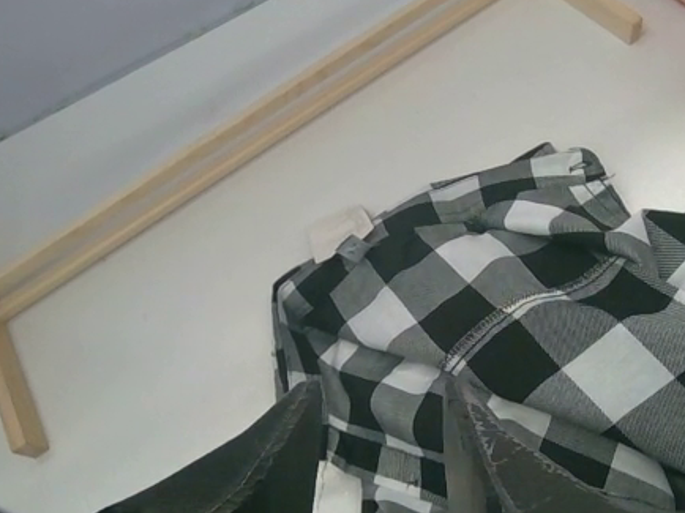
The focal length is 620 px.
### how far away is point (35, 396) from the camera in this shot
No need to be exact.
around 0.51 m

### Along the viewing direction, how far away is point (340, 354)? No need to be exact.
around 0.42 m

### From where this photo was taken, how far away is point (673, 396)? No need to be exact.
around 0.29 m

### What's the camera's distance to point (647, 76)? No need to be exact.
around 0.50 m

### What's the camera's distance to point (63, 393)? No need to be exact.
around 0.50 m

### 0.54 m — is point (419, 404) closer than that to the camera? (yes/no)
yes

### the depth at point (275, 464)? No need to be exact.
around 0.10 m

### For the log: distance between point (275, 464) and point (647, 76)? No need to be exact.
around 0.52 m

